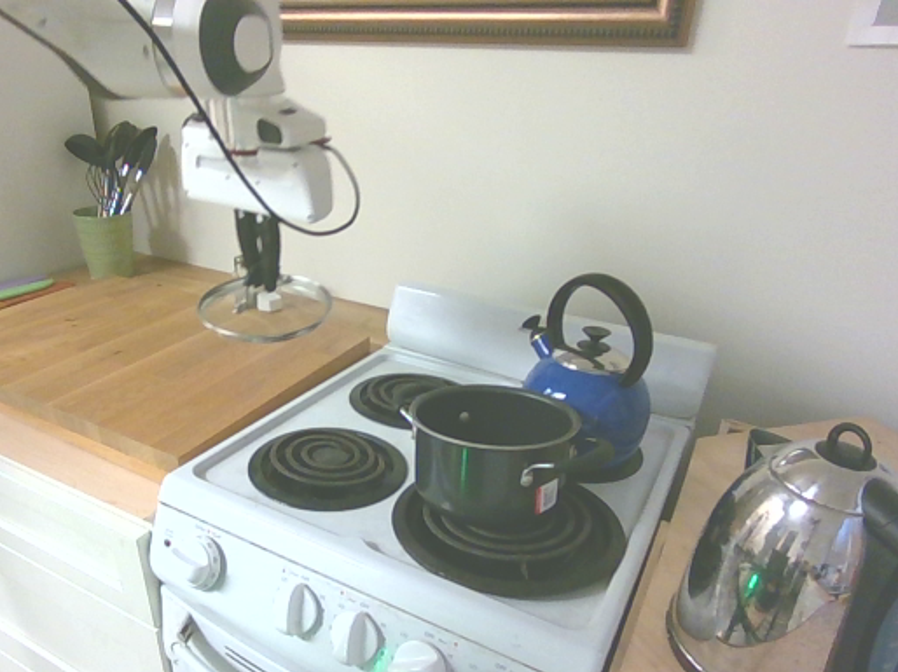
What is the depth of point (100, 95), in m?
0.661
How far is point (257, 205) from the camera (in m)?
0.769
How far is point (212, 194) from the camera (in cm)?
80.3
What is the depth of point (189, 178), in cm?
81.3
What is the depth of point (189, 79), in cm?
60.9
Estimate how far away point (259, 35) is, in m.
0.628
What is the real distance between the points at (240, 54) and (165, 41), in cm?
6.4
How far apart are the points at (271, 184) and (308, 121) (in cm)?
7.6
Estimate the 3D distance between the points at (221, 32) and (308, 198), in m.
0.177
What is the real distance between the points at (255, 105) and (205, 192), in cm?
14.3
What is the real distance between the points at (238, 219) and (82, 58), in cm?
23.6
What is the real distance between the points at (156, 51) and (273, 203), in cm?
19.5
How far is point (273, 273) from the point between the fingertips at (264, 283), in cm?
2.0
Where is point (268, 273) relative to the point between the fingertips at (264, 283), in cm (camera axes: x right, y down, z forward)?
0.7, -0.9, -2.0
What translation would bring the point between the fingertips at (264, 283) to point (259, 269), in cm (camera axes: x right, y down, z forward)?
-0.3, -1.2, -2.2
